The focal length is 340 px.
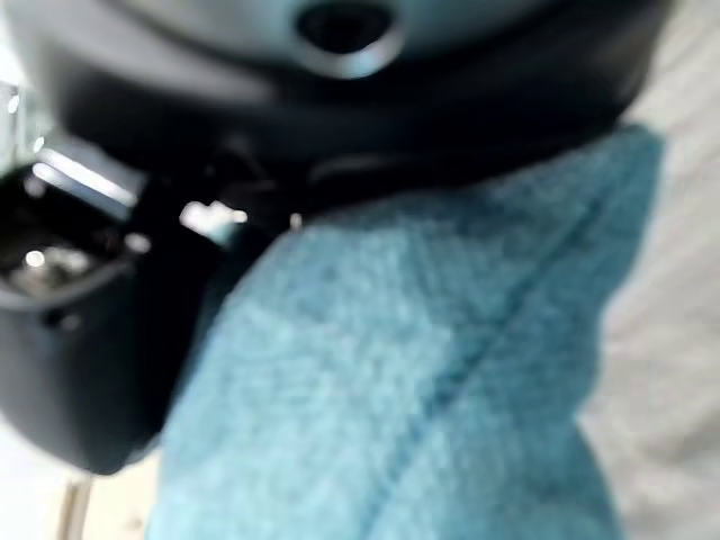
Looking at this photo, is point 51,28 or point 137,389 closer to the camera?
point 51,28

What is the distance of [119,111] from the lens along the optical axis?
0.052 meters

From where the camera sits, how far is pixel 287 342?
0.057 m

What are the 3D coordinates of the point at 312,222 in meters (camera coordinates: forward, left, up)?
(0.060, 0.008, 0.011)

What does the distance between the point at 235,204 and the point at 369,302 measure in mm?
32

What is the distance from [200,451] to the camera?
0.064m

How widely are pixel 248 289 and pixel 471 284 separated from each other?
3.9 cm

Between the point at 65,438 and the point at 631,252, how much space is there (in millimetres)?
116

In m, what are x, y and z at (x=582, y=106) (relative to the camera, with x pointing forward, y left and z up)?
(0.053, -0.034, 0.027)

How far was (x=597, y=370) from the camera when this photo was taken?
6.1 centimetres

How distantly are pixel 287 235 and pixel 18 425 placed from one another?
69mm

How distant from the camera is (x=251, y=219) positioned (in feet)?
0.225

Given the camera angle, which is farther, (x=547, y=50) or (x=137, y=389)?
(x=137, y=389)

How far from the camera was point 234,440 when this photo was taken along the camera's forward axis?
6.1 cm

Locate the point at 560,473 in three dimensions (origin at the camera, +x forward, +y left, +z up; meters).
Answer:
(0.056, -0.033, -0.032)

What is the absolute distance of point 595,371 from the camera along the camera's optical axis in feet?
0.200

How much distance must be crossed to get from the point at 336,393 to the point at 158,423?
47mm

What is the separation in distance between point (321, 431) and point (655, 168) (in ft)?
0.246

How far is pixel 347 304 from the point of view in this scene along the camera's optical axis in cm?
5.6

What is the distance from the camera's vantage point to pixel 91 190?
0.197ft
